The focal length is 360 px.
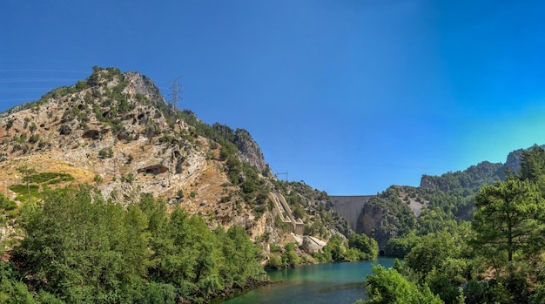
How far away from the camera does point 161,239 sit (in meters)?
44.0

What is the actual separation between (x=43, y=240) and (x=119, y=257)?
672 centimetres

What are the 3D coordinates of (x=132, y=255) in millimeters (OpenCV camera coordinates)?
(-14519, 10765, 36969)

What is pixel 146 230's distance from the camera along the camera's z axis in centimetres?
4503

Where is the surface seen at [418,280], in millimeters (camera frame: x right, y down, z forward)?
(13564, 11904, 33094)

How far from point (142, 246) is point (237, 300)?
15.9 meters

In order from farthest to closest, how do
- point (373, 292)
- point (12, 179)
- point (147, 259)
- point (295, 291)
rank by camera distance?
point (12, 179), point (295, 291), point (147, 259), point (373, 292)

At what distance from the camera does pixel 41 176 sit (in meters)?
76.6

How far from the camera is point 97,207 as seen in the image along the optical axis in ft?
119

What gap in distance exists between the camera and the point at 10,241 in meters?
31.1

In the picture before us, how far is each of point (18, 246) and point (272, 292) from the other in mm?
34559

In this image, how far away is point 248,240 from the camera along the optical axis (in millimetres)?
73688

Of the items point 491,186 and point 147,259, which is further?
point 147,259

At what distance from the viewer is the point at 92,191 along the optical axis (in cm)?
7394

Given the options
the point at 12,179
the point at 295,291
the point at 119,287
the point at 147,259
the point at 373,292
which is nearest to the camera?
the point at 373,292

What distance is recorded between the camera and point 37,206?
37781 mm

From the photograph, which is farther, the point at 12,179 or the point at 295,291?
the point at 12,179

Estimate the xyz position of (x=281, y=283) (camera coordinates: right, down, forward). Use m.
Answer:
(1.68, 24.13, 65.31)

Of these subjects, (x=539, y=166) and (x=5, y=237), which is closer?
(x=5, y=237)

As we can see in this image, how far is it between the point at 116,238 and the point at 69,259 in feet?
18.9

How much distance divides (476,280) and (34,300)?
34.4 m

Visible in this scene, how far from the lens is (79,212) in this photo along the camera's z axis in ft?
109

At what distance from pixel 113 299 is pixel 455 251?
116 feet
